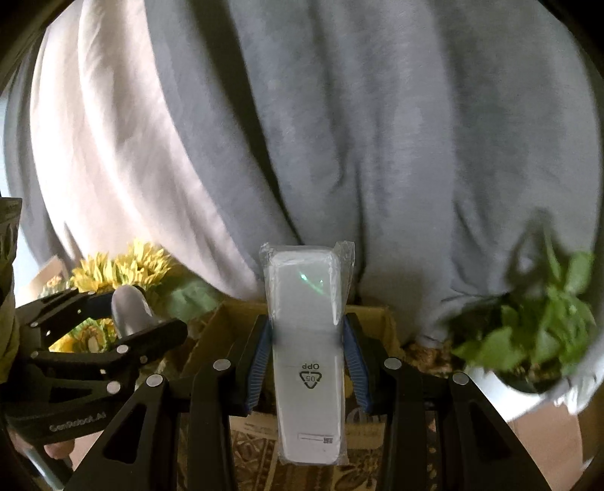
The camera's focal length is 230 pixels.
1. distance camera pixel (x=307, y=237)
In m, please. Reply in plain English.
The distance between the lens and pixel (x=307, y=237) is 0.264 metres.
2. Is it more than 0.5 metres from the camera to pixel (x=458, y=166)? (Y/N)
N
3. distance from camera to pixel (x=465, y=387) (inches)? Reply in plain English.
Looking through the camera, pixel (x=465, y=387) is about 2.2 inches away.
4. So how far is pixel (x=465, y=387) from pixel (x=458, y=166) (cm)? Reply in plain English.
The distance separating pixel (x=465, y=387) and pixel (x=458, y=166) is roughly 26.0 centimetres.
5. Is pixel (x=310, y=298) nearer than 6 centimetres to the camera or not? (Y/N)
N
